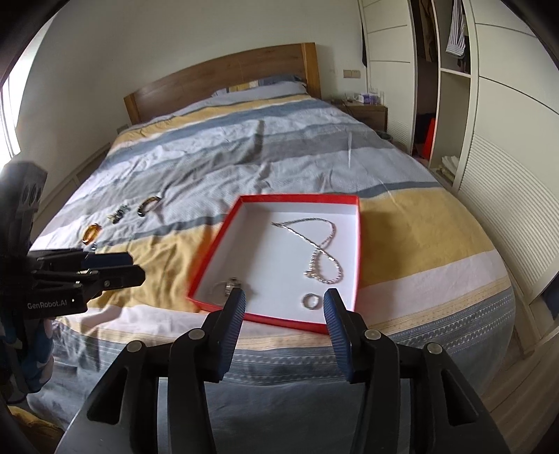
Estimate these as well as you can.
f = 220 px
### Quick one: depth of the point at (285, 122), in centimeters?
~80.8 cm

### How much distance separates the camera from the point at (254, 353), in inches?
~8.2 in

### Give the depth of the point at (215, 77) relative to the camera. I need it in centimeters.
~141.7 cm

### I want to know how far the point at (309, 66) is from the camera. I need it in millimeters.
~1412 mm

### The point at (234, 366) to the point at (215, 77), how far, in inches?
~80.2 in

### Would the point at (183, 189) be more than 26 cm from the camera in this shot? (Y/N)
Y

